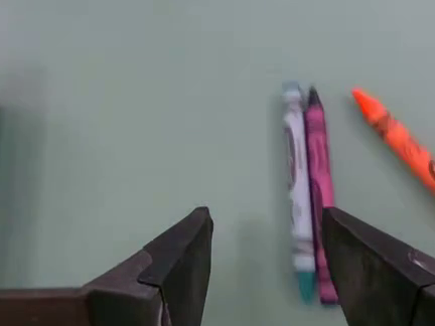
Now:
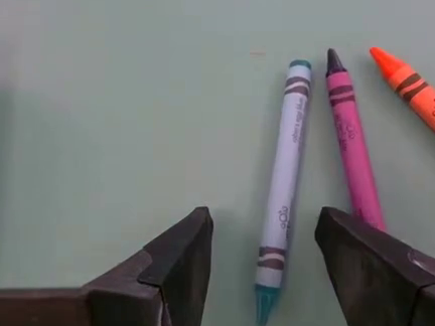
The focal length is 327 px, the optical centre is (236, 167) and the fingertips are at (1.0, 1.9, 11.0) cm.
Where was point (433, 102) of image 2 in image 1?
[403, 138]
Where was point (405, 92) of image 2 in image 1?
[380, 128]
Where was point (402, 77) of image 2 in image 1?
[378, 116]
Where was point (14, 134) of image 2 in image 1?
[43, 153]
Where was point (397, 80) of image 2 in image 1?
[374, 118]
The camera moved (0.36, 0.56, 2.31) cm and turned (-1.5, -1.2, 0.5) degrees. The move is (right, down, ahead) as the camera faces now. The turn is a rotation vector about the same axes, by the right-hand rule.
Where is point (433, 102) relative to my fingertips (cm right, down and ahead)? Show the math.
Match in image 1: (403, 138)
Lens distortion: small
With the camera's turn undone = (403, 138) rotated by (1.5, 1.2, -0.5) degrees = (412, 127)
Shift in y = 127 - 102 = 25 px
Pixels from centre = 127 - 167 = -40 px
Depth = (focal length · move down - pixels from centre · move ahead) / shift = (327 · 0.56 - (-40) · 2.31) / 25 = (183.12 - (-92.4)) / 25 = 275.52 / 25 = 11.0 cm
Right of the camera = (x - centre x) · depth / focal length = (433 - 236) · 11.0 / 327 = 6.6 cm
Down from the camera = (y - centre y) · depth / focal length = (102 - 167) · 11.0 / 327 = -2.2 cm
Offset = (right, down, depth) - fingertips = (6.6, -2.2, 11.0) - (1.0, 1.9, 11.0) = (5.6, -4.1, 0.0) cm
Between the fingers? no
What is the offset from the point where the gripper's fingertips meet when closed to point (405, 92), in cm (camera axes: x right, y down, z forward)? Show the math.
Match in image 1: (380, 128)
Lens distortion: small
With the camera's turn undone = (380, 128) rotated by (1.5, 1.2, -0.5) degrees = (388, 118)
Shift in y = 118 - 92 = 26 px
Pixels from centre = 118 - 167 = -49 px
Depth = (focal length · move down - pixels from centre · move ahead) / shift = (327 · 0.56 - (-49) · 2.31) / 26 = (183.12 - (-113.19)) / 26 = 296.31 / 26 = 11.4 cm
Right of the camera = (x - centre x) · depth / focal length = (405 - 236) · 11.4 / 327 = 5.9 cm
Down from the camera = (y - centre y) · depth / focal length = (92 - 167) · 11.4 / 327 = -2.6 cm
Offset = (right, down, depth) - fingertips = (5.9, -2.6, 11.4) - (1.0, 1.9, 11.0) = (4.9, -4.5, 0.4) cm
Between the fingers? no
